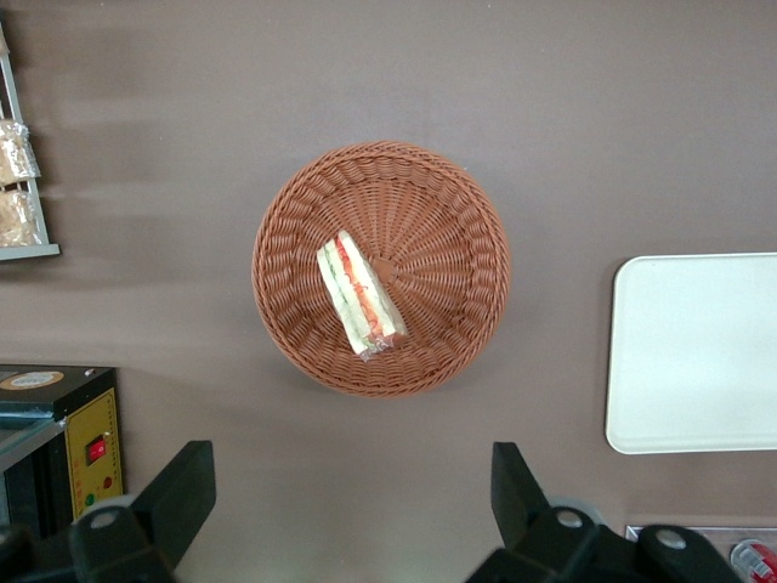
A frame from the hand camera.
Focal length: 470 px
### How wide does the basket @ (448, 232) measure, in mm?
291 mm

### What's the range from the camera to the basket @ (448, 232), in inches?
22.4 in

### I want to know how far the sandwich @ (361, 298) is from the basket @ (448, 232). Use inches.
5.7 in

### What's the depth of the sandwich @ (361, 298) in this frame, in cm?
49.8 cm

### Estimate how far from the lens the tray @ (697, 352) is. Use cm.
60.8 cm

